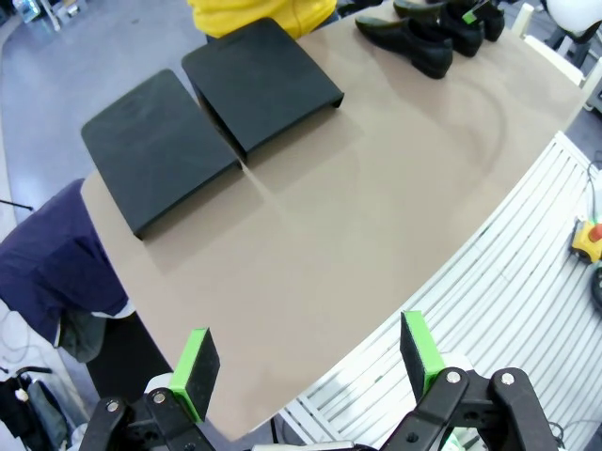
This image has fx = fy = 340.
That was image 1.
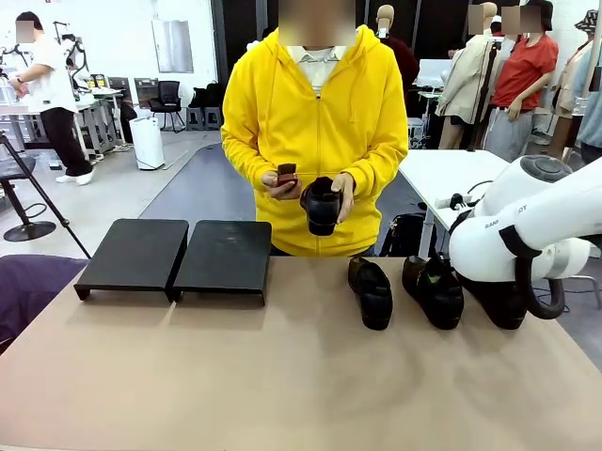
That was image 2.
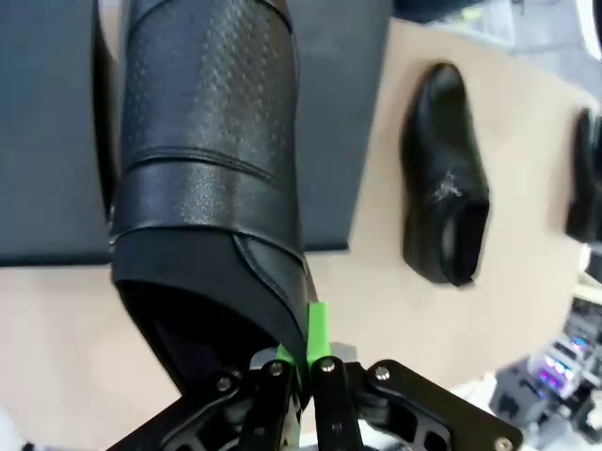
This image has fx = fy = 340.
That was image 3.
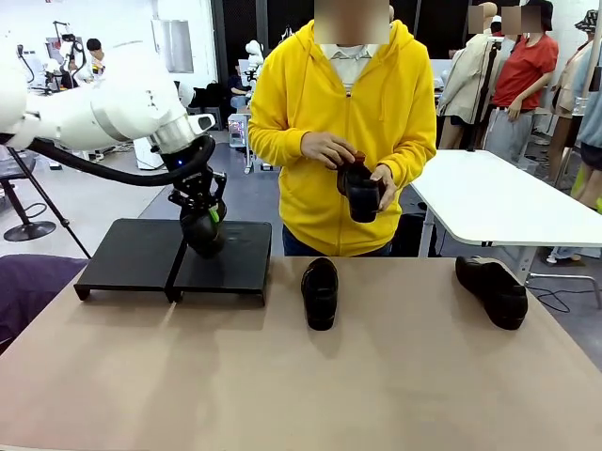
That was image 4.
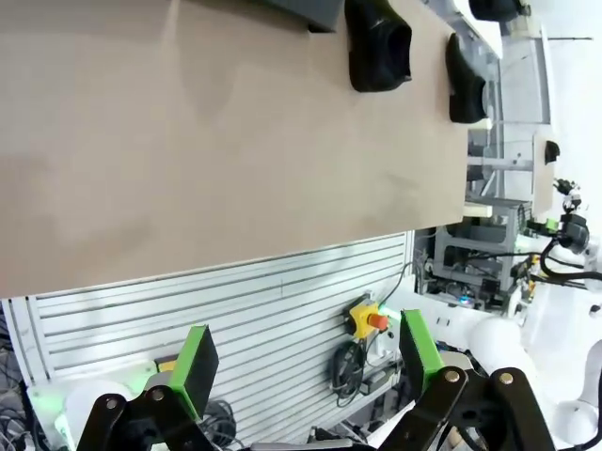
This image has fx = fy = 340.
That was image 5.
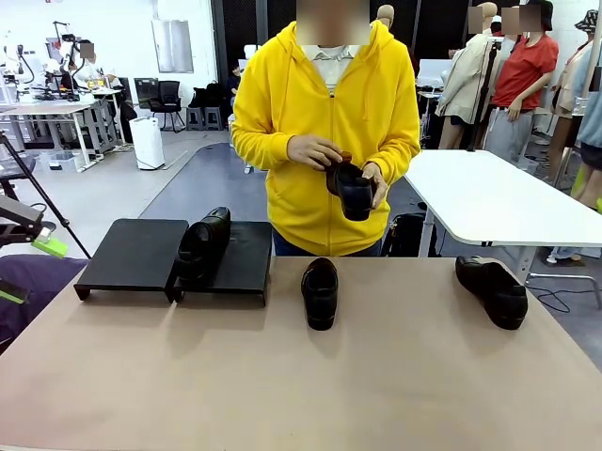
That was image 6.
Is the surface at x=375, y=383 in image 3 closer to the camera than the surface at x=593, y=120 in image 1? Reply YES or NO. YES
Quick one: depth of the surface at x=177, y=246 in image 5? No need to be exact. 40 centimeters
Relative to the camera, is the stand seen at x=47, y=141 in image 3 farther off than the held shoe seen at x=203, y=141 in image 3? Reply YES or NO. YES
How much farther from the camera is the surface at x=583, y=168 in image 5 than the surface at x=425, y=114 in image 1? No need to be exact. 206 centimeters
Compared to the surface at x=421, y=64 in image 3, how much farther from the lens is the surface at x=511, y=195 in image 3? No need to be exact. 11 centimeters
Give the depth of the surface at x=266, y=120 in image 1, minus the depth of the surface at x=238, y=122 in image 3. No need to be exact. 46 centimeters
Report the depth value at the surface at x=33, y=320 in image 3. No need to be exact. 32 centimeters
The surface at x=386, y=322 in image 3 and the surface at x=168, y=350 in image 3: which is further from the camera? the surface at x=386, y=322 in image 3
